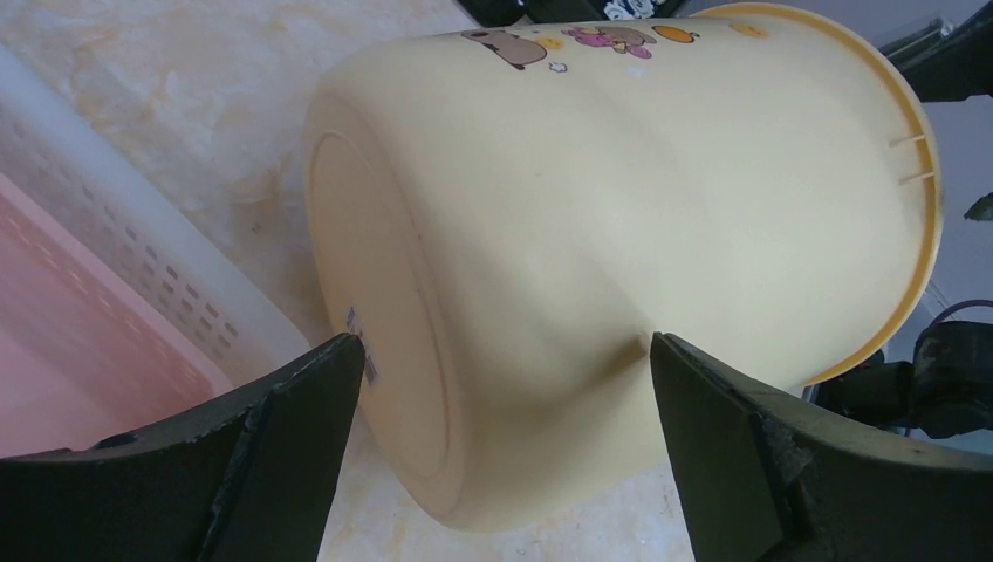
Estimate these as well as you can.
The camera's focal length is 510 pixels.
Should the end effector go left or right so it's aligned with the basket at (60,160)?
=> Easy: left.
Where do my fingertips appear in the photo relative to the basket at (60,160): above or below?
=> The fingertips appear below the basket at (60,160) in the photo.
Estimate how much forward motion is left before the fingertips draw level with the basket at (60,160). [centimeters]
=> 7 cm or so.
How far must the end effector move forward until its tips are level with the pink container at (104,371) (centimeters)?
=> 4 cm in the pointing direction.
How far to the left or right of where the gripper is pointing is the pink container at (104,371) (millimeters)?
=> From here, 199 mm to the left.
